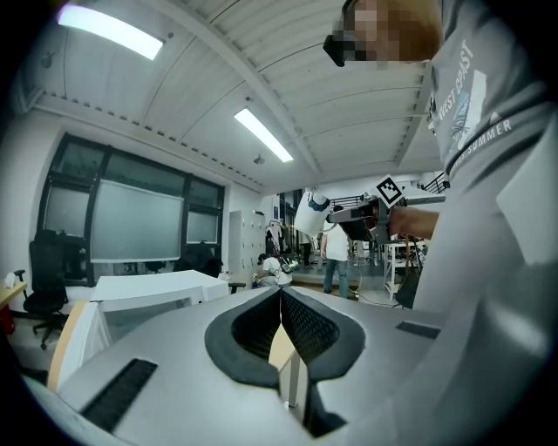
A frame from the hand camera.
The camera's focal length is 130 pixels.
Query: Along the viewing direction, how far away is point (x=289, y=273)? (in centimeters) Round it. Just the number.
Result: 249
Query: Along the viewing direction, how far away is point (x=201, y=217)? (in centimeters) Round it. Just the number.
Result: 283
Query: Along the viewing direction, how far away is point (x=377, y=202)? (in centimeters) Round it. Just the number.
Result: 26
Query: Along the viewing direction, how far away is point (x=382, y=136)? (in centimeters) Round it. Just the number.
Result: 180
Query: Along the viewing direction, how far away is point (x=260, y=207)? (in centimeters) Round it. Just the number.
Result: 428
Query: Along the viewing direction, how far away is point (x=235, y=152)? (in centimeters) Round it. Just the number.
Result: 246
